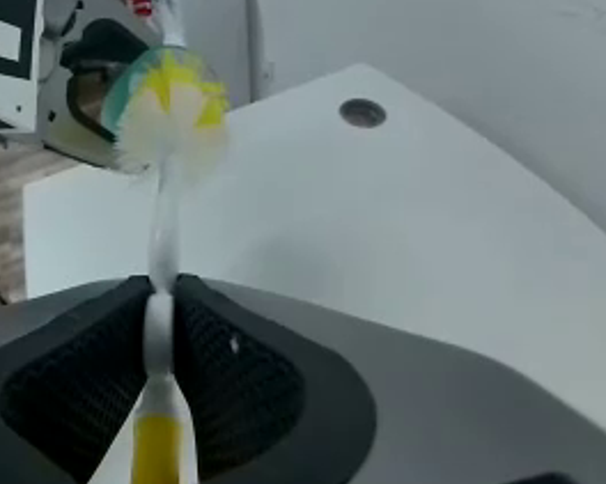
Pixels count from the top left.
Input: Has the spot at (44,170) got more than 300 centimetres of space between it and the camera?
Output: No
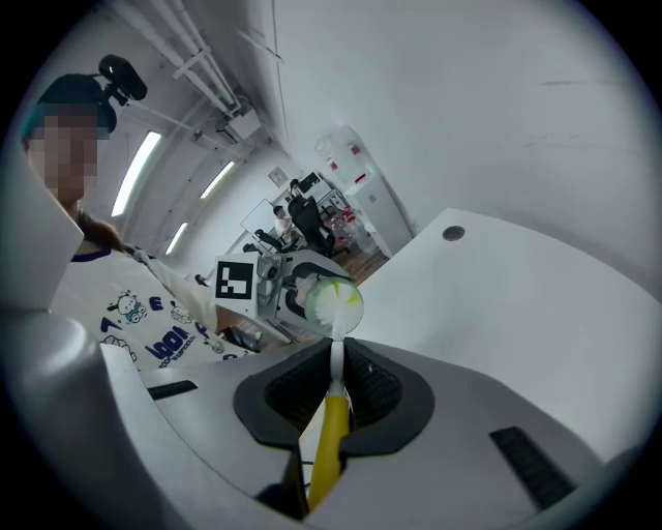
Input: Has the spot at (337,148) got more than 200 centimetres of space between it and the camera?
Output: No
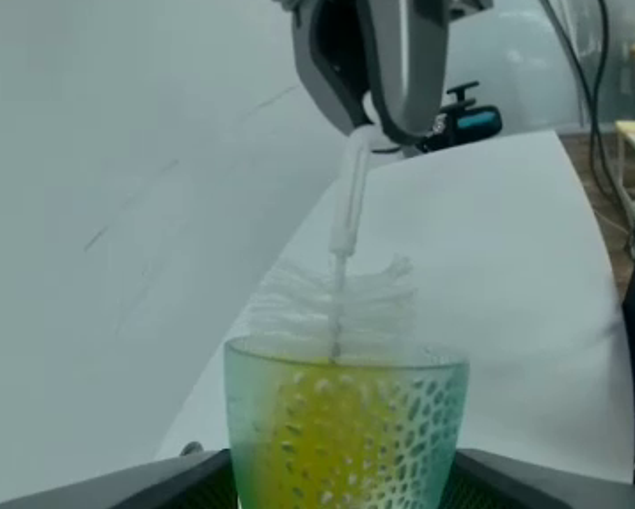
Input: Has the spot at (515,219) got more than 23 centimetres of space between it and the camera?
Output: Yes
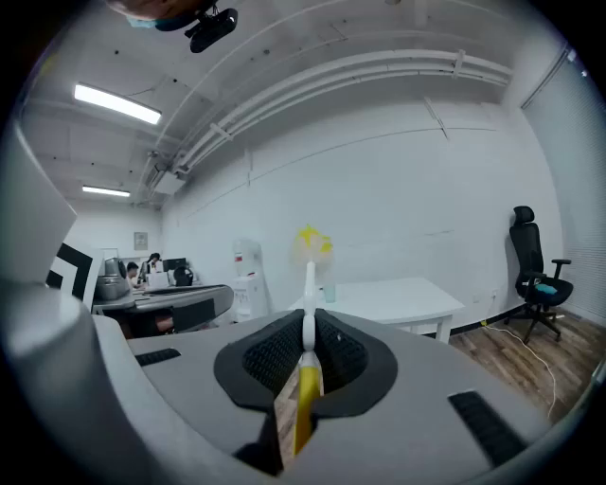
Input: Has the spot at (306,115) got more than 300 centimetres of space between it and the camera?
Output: No
